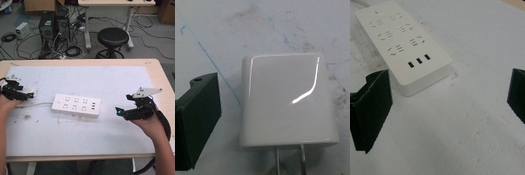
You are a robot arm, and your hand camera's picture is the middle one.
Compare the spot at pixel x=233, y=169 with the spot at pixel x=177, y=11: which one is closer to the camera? The spot at pixel x=233, y=169
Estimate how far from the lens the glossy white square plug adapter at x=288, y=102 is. 9.3 cm
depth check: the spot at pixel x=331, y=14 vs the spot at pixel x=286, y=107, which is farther The spot at pixel x=331, y=14
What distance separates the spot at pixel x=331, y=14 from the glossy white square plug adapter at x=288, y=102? 9.7 cm
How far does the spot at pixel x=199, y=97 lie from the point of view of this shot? 8.1 cm
